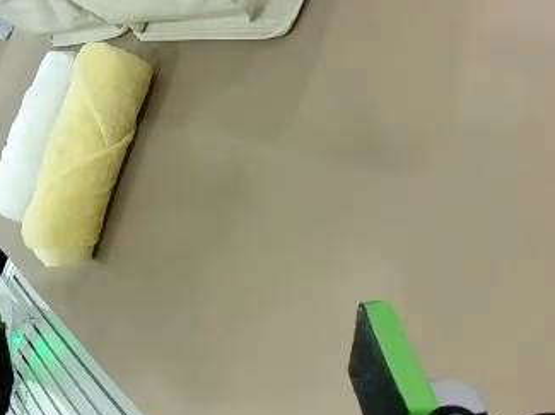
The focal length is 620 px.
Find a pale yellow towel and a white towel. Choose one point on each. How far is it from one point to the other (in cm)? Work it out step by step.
Pale yellow towel: pixel (82, 152), depth ≈ 58.9 cm
White towel: pixel (29, 134), depth ≈ 69.9 cm
Gap across the image ≈ 8.5 cm
Depth gap = 69.9 − 58.9 = 11.0 cm
Distance = √(gap across the image² + depth gap²) = √(8.5² + 11.0²) = 13.9 cm
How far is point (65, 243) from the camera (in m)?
0.579
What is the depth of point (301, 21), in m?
0.472
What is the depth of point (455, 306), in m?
0.293
